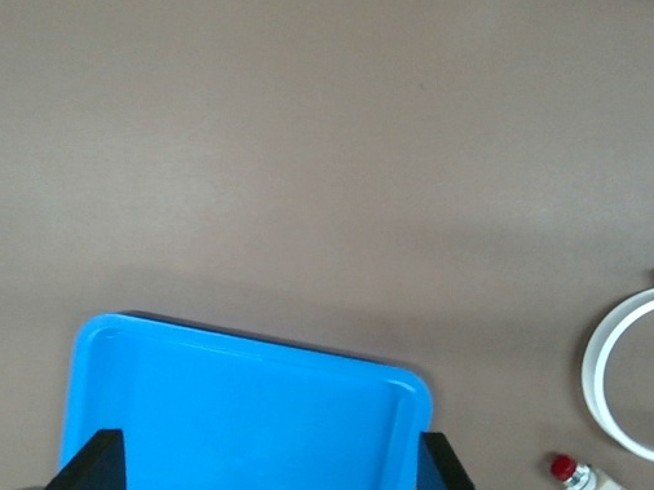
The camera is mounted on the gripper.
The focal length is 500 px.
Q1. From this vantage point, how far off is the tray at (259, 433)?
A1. roughly 48.2 cm

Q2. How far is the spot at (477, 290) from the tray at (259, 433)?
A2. roughly 25.3 cm

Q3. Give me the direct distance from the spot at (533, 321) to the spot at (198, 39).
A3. roughly 40.7 cm

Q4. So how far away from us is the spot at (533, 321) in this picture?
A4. roughly 47.9 cm

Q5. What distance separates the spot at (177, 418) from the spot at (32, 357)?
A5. roughly 15.7 cm

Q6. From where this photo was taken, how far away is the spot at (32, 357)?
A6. roughly 47.6 cm

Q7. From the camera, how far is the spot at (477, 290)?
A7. roughly 47.7 cm

